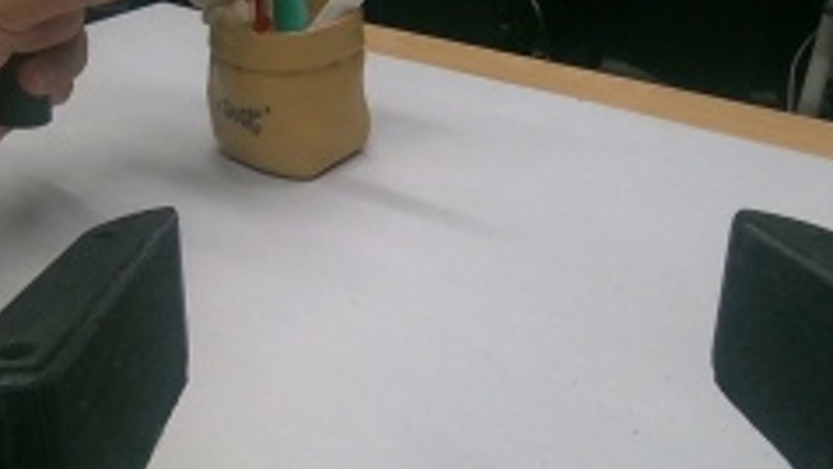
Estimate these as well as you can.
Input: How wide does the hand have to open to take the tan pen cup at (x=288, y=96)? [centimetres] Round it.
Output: About 8 cm across.
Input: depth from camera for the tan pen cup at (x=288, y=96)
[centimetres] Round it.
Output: Depth: 36 cm.
